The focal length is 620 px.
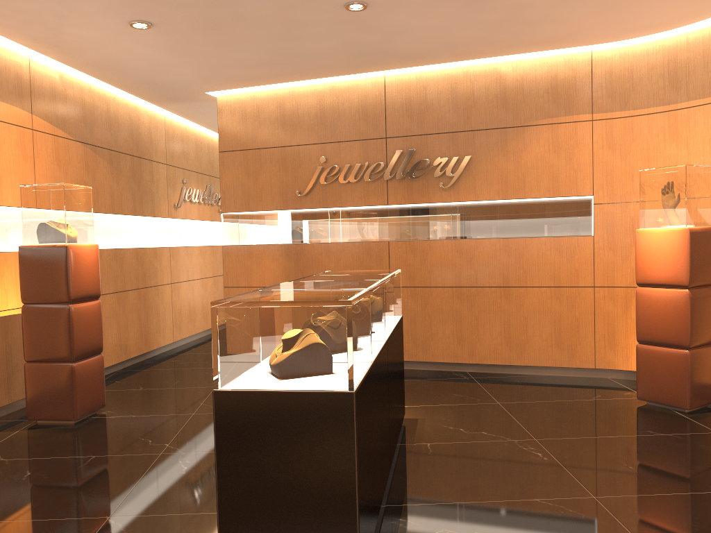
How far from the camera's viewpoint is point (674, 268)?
195 inches

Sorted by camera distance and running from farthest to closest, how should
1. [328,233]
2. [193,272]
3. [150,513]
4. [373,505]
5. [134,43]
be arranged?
[193,272], [328,233], [134,43], [150,513], [373,505]

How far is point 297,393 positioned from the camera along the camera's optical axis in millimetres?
2531

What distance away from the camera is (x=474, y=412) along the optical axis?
515 centimetres

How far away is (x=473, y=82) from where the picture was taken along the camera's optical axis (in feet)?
21.3

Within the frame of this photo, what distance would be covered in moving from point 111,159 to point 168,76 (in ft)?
4.07

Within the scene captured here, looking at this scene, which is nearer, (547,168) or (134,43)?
(134,43)

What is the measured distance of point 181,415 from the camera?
5.31 metres

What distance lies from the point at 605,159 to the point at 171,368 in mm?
5329

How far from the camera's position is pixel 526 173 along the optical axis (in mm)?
6372

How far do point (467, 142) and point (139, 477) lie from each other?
4.54m

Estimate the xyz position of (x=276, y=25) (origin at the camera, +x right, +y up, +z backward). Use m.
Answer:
(-0.67, 2.05, -5.23)

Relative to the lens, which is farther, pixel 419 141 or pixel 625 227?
pixel 419 141

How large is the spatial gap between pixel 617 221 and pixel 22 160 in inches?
225

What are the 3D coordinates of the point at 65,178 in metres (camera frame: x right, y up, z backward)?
(-2.97, 0.91, -6.31)

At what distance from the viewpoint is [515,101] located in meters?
6.38

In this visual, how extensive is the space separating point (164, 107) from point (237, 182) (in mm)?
1732

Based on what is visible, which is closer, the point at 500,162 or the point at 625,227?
the point at 625,227

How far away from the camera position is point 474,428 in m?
4.72

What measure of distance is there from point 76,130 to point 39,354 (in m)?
2.61

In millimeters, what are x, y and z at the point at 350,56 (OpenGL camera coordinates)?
(-52, 2105, -6171)

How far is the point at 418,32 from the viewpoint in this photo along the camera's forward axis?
5.52 metres

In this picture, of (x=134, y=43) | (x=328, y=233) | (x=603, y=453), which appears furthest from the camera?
(x=328, y=233)
